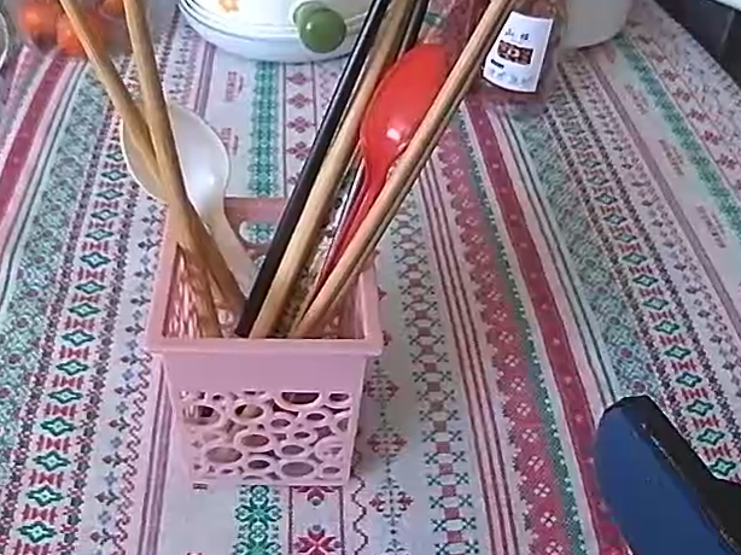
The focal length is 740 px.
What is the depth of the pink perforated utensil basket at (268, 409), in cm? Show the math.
Actual span ≈ 7.5 cm
Opposite edges: (149, 346), (366, 389)
Span in pixels = √((366 − 149)² + (389 − 346)²) = 221 px
Distance from the camera = focal length × actual span / span in pixels = 740 × 7.5 / 221 = 25.1 cm
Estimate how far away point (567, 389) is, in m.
0.336
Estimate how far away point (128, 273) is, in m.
0.396
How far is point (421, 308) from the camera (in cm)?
37.8
